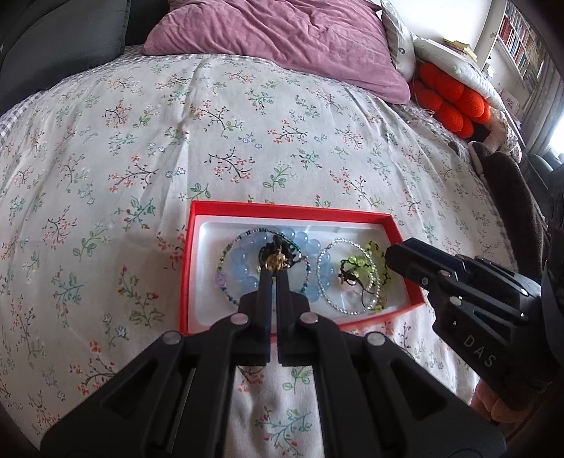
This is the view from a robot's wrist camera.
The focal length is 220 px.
**In terms of depth, which comes first from the camera: the spot at [99, 264] or the spot at [298, 58]?**
The spot at [99, 264].

**Could you check which is nearer to the camera, the spot at [243, 217] or the spot at [302, 121]?**
The spot at [243, 217].

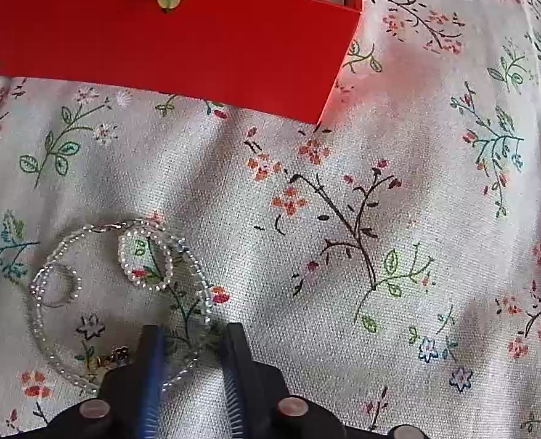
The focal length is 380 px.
**Could you check which is nearer to the camera, the spot at [190, 240] or the spot at [158, 6]?**
The spot at [158, 6].

